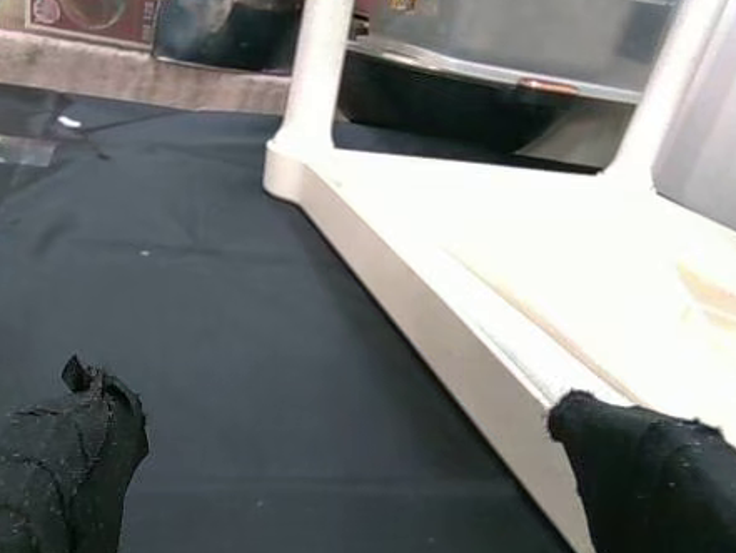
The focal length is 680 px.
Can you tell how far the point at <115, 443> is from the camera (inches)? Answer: Maybe 3.4 in.
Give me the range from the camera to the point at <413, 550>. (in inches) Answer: It's about 8.8 in away.
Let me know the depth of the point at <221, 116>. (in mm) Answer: 722 mm.
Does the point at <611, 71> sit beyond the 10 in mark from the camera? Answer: yes
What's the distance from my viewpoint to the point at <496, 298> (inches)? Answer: Around 14.2 in.
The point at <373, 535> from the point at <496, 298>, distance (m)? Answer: Looks like 0.169 m.
